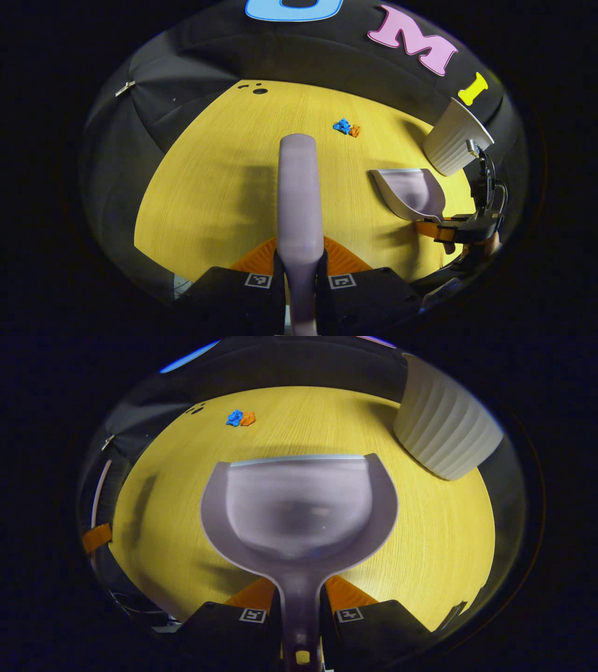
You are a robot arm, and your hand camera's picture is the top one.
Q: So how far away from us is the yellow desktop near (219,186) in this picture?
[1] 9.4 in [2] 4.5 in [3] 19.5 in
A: 1
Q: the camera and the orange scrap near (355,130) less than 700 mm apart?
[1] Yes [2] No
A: 1
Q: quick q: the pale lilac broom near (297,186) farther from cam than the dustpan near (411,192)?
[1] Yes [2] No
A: 2
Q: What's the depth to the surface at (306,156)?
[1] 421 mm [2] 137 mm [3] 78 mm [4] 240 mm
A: 2
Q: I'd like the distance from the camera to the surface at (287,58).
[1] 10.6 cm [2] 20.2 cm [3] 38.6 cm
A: 3
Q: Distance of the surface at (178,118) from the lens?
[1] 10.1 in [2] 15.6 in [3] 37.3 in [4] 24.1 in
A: 2
